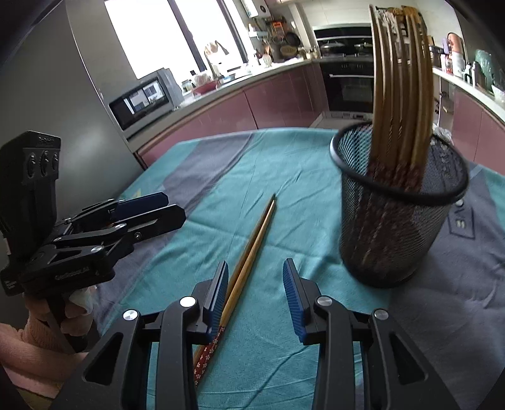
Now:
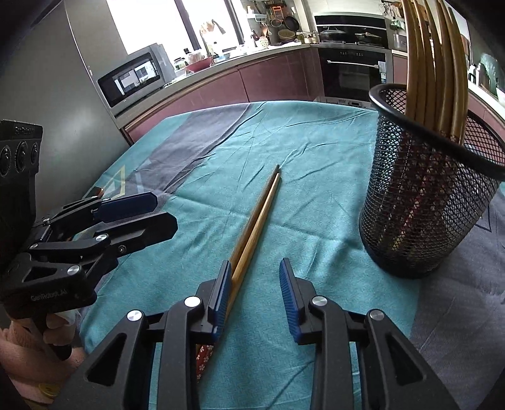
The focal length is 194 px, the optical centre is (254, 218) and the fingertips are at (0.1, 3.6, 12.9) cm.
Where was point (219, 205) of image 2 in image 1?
[225, 229]
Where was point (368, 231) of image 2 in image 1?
[343, 249]
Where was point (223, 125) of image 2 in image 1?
[229, 153]
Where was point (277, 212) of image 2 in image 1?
[271, 234]
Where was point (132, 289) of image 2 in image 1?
[152, 299]
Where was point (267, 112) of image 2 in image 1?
[267, 140]
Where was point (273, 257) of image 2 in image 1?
[267, 271]
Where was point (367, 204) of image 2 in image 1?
[342, 227]
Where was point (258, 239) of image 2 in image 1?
[255, 257]
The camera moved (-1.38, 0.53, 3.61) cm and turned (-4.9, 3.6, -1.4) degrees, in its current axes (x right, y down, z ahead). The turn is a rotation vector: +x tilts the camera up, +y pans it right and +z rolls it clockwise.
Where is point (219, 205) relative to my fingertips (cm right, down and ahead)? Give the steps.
Same point in image 1: (225, 229)
Lens distortion: small
Corrected for the turn = (225, 229) rotated by (4.9, -3.6, 1.4) degrees = (212, 212)
Parallax in x = 212 - 219 = -7 px, too small to triangulate
Estimated depth ≈ 18.1 cm
Right of the camera = (x - centre x) × depth / focal length = (219 - 254) × 18.1 / 194 = -3.3 cm
Down from the camera = (y - centre y) × depth / focal length = (205 - 218) × 18.1 / 194 = -1.2 cm
From the fingertips = (right, down, depth) - fingertips = (-3.3, -1.2, 18.1) - (0.1, 3.6, 12.9) = (-3.4, -4.8, 5.2) cm
Between the fingers? no
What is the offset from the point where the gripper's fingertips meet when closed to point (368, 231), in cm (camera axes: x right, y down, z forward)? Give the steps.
Same point in image 1: (343, 249)
Lens distortion: too large to triangulate
Estimated depth ≈ 11.4 cm
Right of the camera ≈ 7.7 cm
Down from the camera ≈ 0.9 cm
From the fingertips = (right, down, depth) - fingertips = (7.7, 0.9, 11.4) - (0.1, 3.6, 12.9) = (7.6, -2.7, -1.5) cm
Between the fingers? no
